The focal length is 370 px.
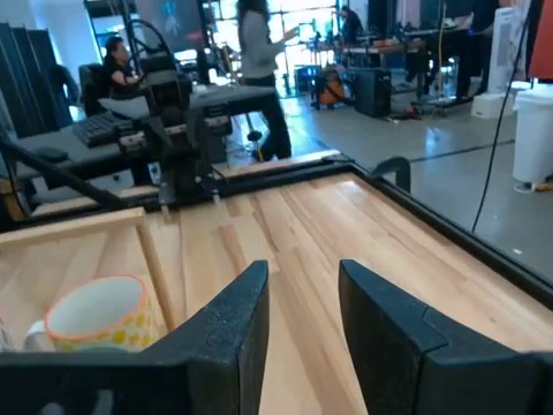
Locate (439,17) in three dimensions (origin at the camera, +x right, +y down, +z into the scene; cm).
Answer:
(183.3, -212.8, 421.2)

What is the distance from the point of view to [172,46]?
116.5 cm

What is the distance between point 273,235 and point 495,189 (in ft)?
8.324

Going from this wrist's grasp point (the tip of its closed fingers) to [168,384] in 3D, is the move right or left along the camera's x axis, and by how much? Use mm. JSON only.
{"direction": "left", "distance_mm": 20}

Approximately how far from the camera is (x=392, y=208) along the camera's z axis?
67.0cm

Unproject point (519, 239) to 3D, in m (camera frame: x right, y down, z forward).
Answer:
(1.330, 0.174, 2.050)

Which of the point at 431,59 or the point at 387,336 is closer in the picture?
the point at 387,336

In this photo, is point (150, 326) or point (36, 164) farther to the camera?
point (36, 164)

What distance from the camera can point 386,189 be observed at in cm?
72.6

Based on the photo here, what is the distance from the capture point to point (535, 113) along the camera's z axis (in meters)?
2.448

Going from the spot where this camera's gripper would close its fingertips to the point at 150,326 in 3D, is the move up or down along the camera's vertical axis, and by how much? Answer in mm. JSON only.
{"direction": "down", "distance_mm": 85}

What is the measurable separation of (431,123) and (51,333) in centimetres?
463.6

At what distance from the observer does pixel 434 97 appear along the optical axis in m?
4.911

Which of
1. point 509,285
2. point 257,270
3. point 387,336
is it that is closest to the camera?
point 387,336

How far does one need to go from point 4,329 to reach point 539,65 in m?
5.579

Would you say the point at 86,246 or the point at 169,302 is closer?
the point at 169,302

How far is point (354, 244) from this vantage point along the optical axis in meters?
0.575

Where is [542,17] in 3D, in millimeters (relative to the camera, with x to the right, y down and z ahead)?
(3008, -2145, 4247)

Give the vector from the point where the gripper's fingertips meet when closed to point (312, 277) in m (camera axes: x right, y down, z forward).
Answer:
(0.040, 0.076, 0.402)

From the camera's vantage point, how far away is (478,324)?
0.400 m

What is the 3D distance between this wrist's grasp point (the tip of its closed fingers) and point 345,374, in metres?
0.296

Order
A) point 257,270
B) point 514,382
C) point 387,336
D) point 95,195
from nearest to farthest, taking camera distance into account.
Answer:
point 514,382 → point 387,336 → point 257,270 → point 95,195

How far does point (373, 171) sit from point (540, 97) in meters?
2.311

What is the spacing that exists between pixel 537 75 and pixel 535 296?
520.4cm

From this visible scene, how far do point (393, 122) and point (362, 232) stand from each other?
4.276m

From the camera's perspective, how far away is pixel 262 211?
0.721 meters

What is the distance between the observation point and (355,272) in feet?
0.316
